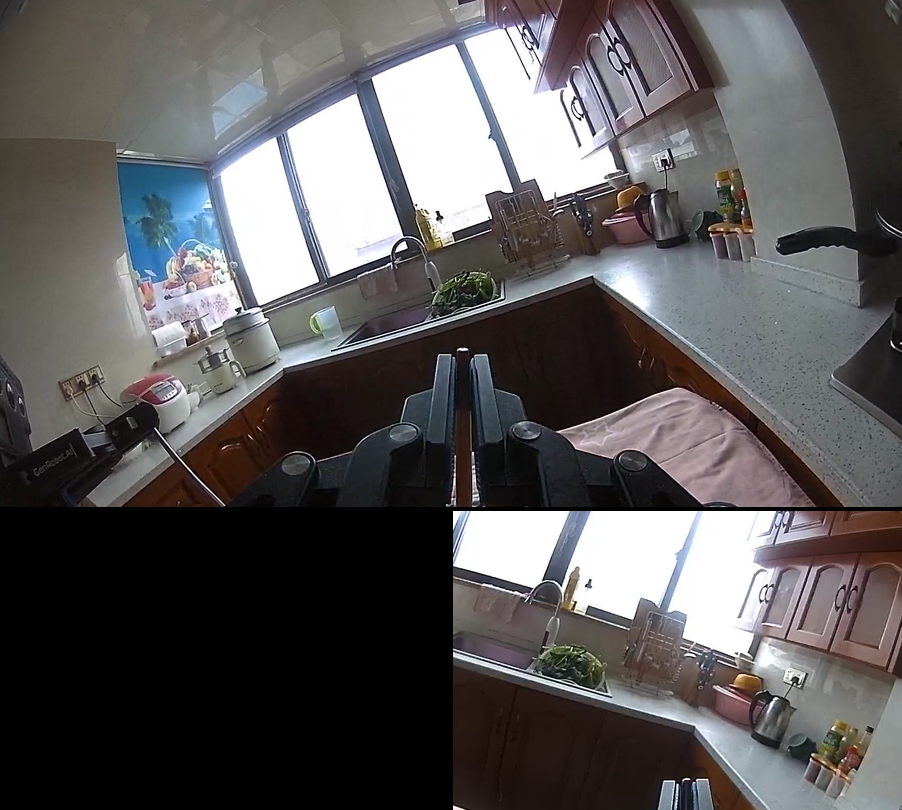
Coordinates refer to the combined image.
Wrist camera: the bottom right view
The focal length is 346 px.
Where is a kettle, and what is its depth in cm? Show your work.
Location: (772, 714)
Edge pixels: (749, 711), (788, 726)
Size in the image = sqrt((788 - 749)**2 + (726 - 711)**2) = 42 px
Physical size ~ 19.6 cm
Depth = focal length * physical size / size in the image = 346 * 19.6 / 42 = 161.5 cm
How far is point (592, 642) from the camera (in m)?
1.722
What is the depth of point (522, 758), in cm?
124.8
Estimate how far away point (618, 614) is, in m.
1.923
